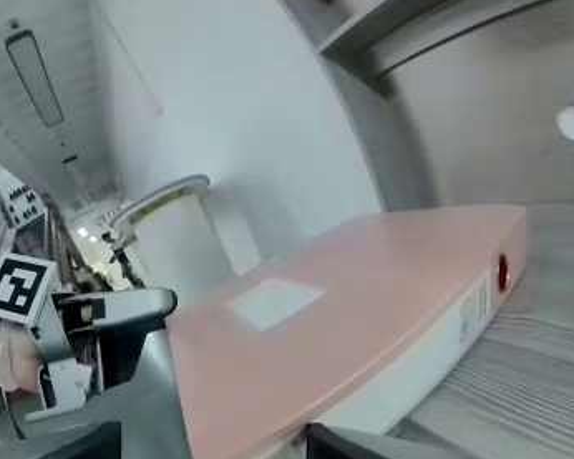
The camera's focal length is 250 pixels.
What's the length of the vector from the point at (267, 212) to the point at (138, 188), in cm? 239.1 cm.
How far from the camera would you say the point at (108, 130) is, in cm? 256.1 cm.
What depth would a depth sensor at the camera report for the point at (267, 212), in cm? 101.6 cm.
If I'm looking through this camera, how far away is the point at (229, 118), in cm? 92.4 cm.
